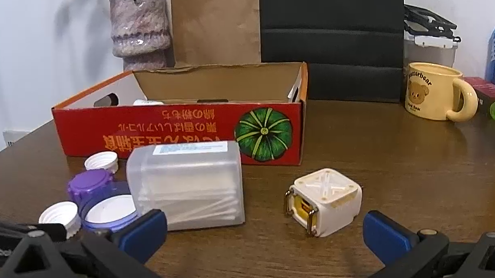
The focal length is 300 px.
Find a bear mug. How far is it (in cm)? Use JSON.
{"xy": [434, 92], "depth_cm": 41.5}
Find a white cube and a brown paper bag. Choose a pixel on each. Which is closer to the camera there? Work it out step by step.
White cube: at (324, 201), depth ≈ 20.7 cm
Brown paper bag: at (217, 11), depth ≈ 56.1 cm
Depths: 20.7 < 56.1
Answer: white cube
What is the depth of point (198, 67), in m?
0.52
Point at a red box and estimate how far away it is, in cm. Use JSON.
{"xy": [184, 128], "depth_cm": 31.5}
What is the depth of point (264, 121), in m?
0.30
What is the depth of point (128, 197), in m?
0.26
